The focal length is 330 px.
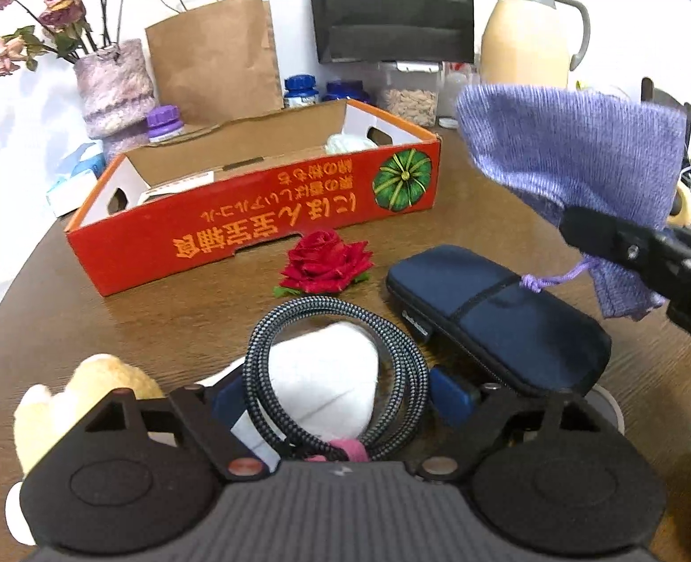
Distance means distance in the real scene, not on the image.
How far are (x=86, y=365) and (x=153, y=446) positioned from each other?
0.323 feet

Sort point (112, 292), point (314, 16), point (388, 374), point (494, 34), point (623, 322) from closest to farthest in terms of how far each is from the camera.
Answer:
point (388, 374), point (623, 322), point (112, 292), point (494, 34), point (314, 16)

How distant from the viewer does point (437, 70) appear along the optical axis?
1.542ft

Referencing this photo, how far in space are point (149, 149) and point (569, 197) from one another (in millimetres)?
460

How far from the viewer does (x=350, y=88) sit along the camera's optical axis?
51.5 centimetres

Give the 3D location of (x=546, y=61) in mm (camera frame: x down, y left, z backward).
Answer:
(-301, -274, -315)

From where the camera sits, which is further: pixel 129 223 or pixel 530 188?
pixel 129 223

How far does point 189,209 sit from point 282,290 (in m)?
0.094

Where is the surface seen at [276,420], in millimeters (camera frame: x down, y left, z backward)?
(53, 26, -116)

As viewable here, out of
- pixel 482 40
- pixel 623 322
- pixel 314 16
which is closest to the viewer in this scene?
pixel 623 322

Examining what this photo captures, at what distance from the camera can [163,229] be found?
0.736ft

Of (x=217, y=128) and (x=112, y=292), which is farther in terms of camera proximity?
(x=217, y=128)

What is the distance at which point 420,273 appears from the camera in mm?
196

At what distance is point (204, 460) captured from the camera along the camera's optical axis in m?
0.062

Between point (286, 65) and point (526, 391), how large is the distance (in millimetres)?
622

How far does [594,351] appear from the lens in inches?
4.89

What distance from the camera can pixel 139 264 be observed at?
0.234 meters

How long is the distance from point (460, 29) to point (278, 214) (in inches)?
18.81

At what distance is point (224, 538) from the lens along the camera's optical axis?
3.7 centimetres

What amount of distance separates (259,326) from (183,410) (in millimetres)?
70

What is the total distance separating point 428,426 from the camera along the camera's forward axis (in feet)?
0.490

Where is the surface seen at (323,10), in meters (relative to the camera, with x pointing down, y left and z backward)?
(-0.424, 0.034, -0.391)

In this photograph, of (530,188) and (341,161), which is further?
(341,161)
